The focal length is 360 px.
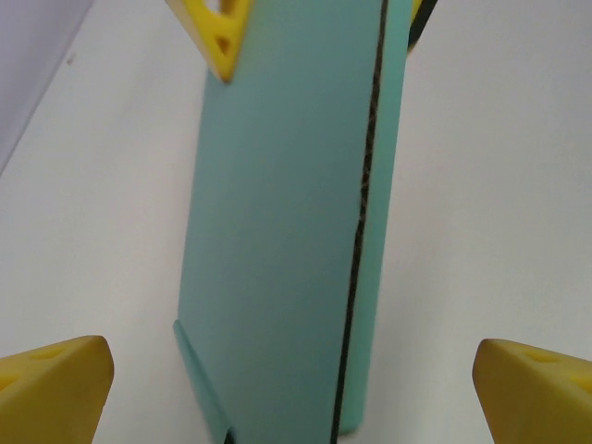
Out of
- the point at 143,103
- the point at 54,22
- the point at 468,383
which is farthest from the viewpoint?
the point at 54,22

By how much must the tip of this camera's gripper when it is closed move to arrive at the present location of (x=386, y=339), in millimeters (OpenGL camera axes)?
(54, -36, -124)

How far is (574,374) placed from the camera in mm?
71

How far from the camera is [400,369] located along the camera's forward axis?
20.8 centimetres

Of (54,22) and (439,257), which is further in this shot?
(54,22)

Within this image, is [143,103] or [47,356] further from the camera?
[143,103]

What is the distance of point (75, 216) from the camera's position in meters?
0.372

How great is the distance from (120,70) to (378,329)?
0.419 m

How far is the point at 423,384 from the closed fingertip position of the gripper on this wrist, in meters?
0.142

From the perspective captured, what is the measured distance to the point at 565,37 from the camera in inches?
9.43

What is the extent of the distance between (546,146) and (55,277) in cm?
42.0

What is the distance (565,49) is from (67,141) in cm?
48.5

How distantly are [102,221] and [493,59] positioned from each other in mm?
362

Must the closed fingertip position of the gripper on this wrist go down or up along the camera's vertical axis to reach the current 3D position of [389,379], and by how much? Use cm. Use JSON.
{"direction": "down", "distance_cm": 5.7}

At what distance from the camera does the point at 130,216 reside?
340 mm

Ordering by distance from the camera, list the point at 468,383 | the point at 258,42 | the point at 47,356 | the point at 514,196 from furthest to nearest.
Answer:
1. the point at 514,196
2. the point at 468,383
3. the point at 258,42
4. the point at 47,356

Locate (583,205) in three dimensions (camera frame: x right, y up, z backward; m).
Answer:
(0.164, 0.009, -0.202)

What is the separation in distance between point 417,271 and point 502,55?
0.542 feet

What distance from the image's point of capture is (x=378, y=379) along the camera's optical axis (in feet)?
0.690

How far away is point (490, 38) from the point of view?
10.24 inches

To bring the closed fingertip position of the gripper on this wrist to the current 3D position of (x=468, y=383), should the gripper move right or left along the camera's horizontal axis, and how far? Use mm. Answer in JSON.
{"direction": "right", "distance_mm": 92}

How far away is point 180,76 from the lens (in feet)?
1.268

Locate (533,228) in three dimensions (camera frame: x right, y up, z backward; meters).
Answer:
(0.139, -0.004, -0.208)

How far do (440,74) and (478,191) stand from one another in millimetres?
97

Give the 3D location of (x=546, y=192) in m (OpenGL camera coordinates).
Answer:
(0.149, 0.017, -0.212)

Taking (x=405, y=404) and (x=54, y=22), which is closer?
(x=405, y=404)

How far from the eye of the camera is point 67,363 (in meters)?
0.077
